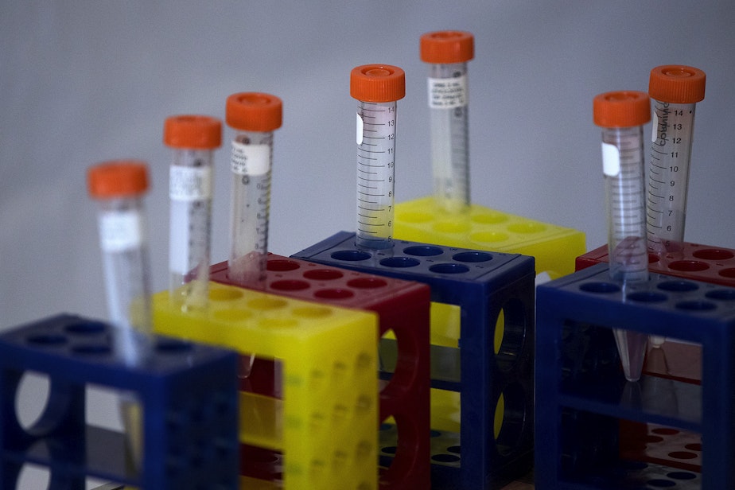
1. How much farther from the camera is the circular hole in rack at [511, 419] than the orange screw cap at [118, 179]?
Around 17.5 centimeters
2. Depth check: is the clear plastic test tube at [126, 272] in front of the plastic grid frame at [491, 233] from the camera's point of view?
Yes
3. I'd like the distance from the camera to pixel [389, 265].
Around 83.7 centimeters
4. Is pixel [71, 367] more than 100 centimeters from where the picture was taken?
No
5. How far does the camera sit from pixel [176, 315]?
Around 76.3 centimeters
